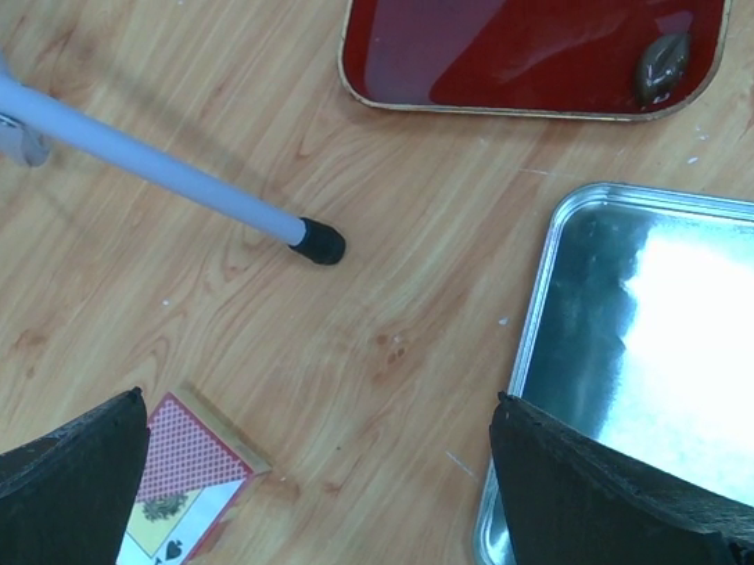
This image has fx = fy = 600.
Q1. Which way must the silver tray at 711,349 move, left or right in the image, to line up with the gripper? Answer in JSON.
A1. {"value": "left"}

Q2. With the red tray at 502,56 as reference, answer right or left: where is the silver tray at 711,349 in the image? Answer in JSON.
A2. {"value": "right"}

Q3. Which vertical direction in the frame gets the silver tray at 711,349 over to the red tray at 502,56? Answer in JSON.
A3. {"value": "up"}

